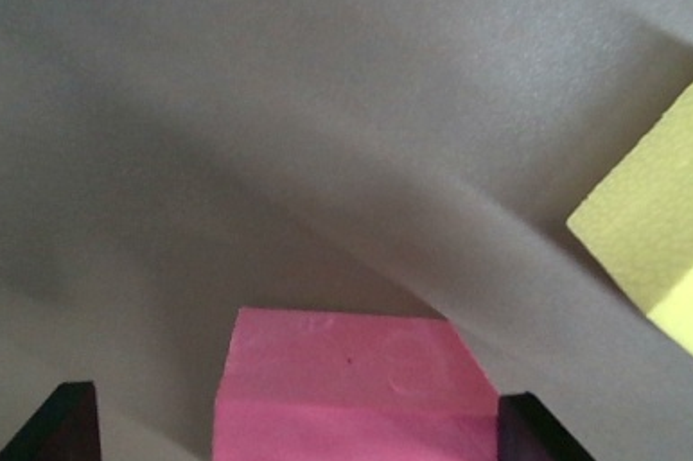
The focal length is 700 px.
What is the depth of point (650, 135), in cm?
18.0
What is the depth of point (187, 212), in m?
0.193
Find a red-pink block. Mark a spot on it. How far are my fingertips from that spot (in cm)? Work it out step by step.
Where the fingertips would meet: at (302, 388), depth ~ 16.4 cm
Red-pink block: at (354, 429), depth ~ 13.8 cm
Forward = object depth - fingertip depth = 13.8 - 16.4 = -2.6 cm
Right of the fingertips ~ 1.2 cm
Down from the fingertips ~ -0.1 cm
Total distance = sqrt(forward**2 + right**2 + down**2) = sqrt((-2.6)**2 + 1.2**2 + (-0.1)**2) = 2.9 cm
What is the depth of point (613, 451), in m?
0.200
